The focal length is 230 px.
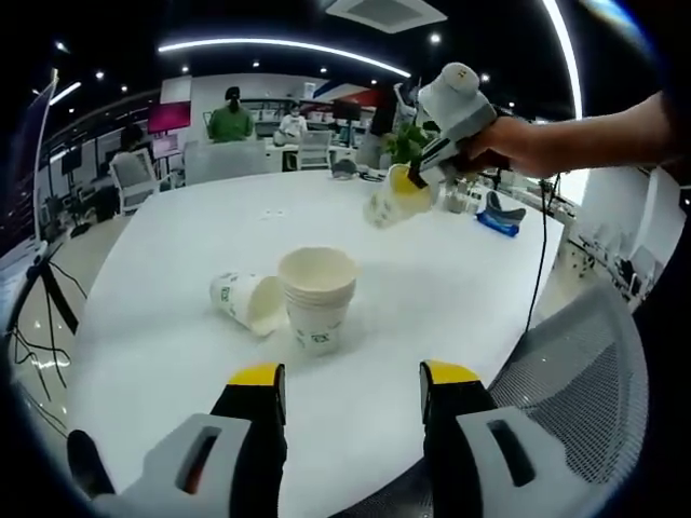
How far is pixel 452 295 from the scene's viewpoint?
368 millimetres

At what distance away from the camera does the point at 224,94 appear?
312.1 centimetres

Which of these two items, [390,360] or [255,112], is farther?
[255,112]

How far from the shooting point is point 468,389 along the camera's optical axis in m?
0.08

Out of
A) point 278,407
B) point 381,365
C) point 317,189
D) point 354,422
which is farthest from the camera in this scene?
point 317,189

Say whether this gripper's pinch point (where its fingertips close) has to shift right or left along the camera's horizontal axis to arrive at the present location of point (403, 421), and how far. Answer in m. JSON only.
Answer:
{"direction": "right", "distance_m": 0.053}

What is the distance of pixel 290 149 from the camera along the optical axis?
2681mm

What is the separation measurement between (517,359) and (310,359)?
0.29 metres

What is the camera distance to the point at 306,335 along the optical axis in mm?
225

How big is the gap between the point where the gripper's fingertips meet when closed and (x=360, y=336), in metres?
0.16

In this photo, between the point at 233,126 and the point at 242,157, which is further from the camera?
the point at 233,126

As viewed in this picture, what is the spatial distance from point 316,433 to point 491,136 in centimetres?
34.1

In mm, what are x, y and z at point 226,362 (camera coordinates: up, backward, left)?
(-116, -213, 144)

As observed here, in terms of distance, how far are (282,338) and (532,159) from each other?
352 millimetres

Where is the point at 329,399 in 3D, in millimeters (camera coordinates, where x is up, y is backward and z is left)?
(-141, -198, 23)

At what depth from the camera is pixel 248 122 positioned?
1.89 m

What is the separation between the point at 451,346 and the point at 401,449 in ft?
0.51

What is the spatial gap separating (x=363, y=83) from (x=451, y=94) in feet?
20.20

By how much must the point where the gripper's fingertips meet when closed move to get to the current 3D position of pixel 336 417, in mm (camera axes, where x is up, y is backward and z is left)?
(-101, -59, 13)

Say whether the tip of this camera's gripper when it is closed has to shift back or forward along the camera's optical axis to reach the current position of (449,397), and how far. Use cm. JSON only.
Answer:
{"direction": "back", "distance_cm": 5.1}

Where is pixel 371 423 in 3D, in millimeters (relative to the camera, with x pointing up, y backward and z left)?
(-158, -179, -19)

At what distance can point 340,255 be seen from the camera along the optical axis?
0.769 feet

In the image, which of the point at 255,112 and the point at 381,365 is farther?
the point at 255,112

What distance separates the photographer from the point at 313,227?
1.776 feet

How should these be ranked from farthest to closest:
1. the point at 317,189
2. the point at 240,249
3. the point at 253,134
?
the point at 253,134
the point at 317,189
the point at 240,249

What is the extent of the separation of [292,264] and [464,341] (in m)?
0.25

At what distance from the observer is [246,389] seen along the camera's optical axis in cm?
7.2
